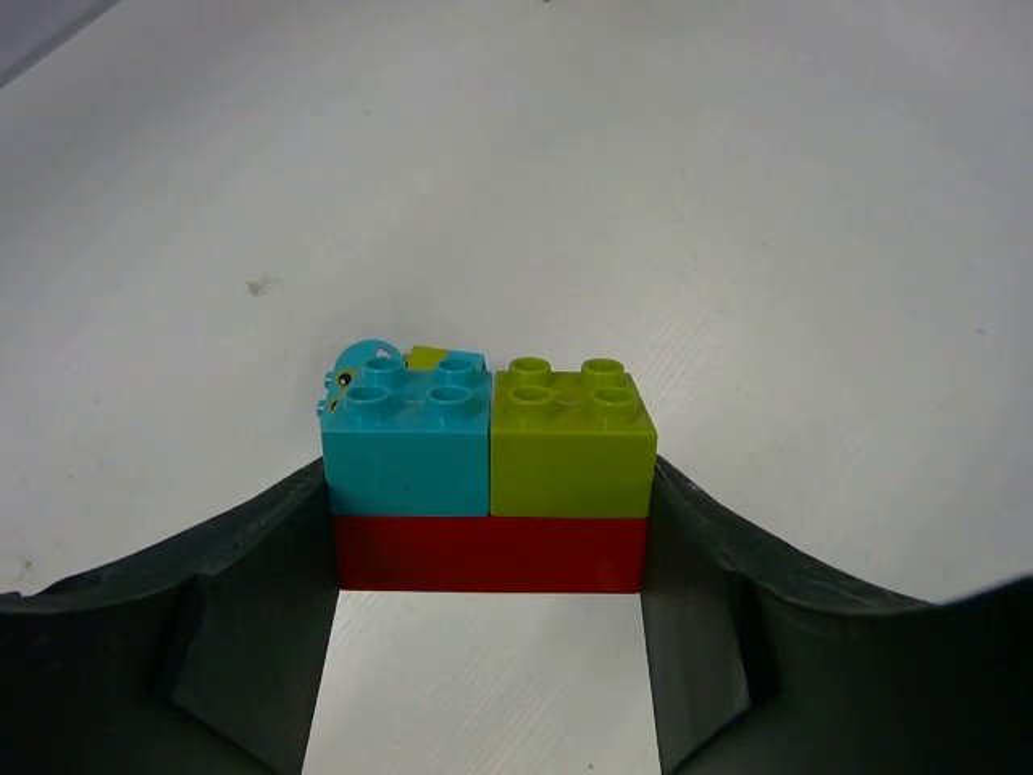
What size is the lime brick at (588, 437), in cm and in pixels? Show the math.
Physical size ≈ 3.1 cm
Opposite edges: (491, 436), (655, 438)
Apparent size = sqrt((655 - 491)^2 + (438 - 436)^2) = 164 px
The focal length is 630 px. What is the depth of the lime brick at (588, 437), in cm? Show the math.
Depth = focal length * physical size / apparent size = 630 * 3.1 / 164 = 11.9 cm
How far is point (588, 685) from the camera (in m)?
0.302
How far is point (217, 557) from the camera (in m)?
0.085
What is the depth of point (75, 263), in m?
0.385
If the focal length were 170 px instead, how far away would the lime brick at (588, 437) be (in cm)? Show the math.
Depth = focal length * physical size / apparent size = 170 * 3.1 / 164 = 3.2 cm
